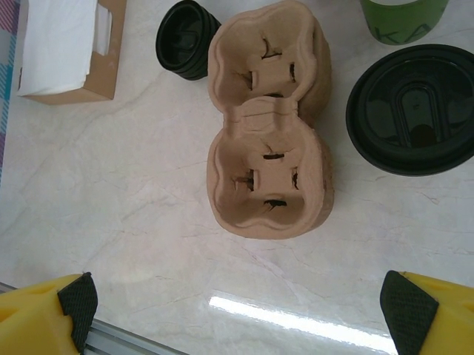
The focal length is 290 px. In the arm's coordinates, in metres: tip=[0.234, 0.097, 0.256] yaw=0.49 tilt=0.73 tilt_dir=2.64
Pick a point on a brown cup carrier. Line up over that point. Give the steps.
Brown cup carrier: at (269, 118)
Spot straight below the gripper: (340, 237)
Error right in the picture: about -0.039 m
Error up in the picture: about 0.107 m
Picture right, in the arm's axes = (cos(yaw), sin(yaw)) = (cos(0.49), sin(0.49)) = (0.882, 0.471)
Picture up, in the arm's axes = (-sin(yaw), cos(yaw)) = (-0.471, 0.882)
Move = error right * picture right + error up * picture up = -0.039 * (0.882, 0.471) + 0.107 * (-0.471, 0.882) = (-0.085, 0.076) m
Goal = tip + move = (0.234, 0.097) + (-0.085, 0.076) = (0.149, 0.173) m
Length of the move = sqrt((-0.085)^2 + 0.076^2) = 0.114 m
Lined up already (within 0.02 m)? 0.114 >= 0.02, so no
